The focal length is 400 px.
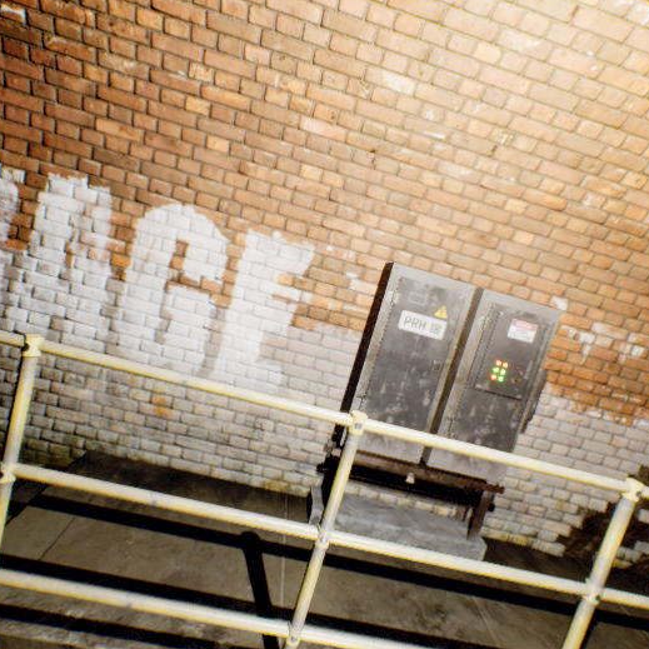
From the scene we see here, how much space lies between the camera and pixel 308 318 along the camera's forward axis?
293 centimetres

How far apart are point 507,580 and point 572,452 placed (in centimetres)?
112

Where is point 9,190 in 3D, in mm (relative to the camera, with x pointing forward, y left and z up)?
(2636, 2094, 893)

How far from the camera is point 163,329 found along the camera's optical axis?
2887 mm

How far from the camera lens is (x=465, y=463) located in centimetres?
289

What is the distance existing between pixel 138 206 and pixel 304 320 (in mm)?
1378

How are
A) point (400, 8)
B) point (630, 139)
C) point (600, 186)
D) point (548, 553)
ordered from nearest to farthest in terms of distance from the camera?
1. point (400, 8)
2. point (630, 139)
3. point (600, 186)
4. point (548, 553)

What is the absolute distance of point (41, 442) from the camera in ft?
9.79

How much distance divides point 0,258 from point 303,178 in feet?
7.02

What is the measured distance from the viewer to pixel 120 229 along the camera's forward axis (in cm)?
273

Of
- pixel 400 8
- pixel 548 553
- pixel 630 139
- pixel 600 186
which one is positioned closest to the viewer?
pixel 400 8

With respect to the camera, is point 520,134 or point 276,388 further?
point 276,388

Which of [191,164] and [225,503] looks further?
[225,503]

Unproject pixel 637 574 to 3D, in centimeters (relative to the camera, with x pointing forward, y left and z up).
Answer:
(345, -264, -210)

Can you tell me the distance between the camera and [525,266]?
114 inches

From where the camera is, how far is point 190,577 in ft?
7.19

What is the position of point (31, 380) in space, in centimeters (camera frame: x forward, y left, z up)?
(149, 108, -21)

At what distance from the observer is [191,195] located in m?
2.68

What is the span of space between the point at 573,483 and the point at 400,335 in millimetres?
2065

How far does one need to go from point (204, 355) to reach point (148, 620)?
5.07ft

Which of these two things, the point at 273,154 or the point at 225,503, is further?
the point at 225,503

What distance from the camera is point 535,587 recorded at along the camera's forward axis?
115 inches

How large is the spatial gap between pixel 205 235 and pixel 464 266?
1855 mm
